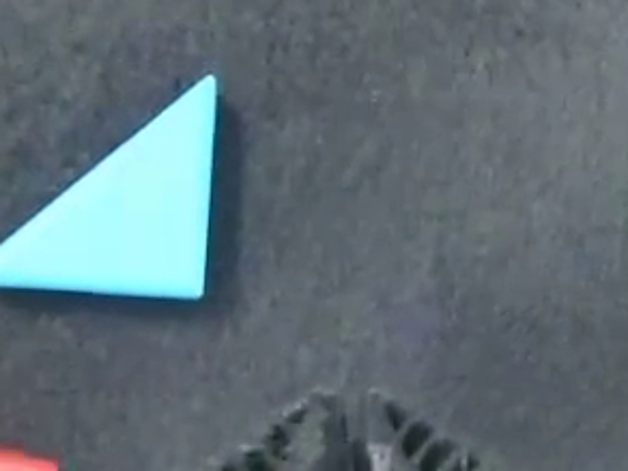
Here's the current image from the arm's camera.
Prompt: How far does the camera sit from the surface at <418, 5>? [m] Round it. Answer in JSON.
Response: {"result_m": 0.16}

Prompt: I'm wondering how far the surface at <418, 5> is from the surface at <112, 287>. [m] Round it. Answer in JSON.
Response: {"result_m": 0.07}

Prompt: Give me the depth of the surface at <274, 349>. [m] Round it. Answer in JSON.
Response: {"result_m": 0.16}

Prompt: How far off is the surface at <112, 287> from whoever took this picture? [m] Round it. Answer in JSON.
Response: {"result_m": 0.15}

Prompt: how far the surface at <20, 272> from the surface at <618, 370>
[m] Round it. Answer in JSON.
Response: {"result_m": 0.10}

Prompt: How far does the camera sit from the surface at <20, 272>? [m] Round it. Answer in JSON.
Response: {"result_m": 0.15}

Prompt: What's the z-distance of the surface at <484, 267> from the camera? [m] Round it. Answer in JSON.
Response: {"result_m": 0.16}

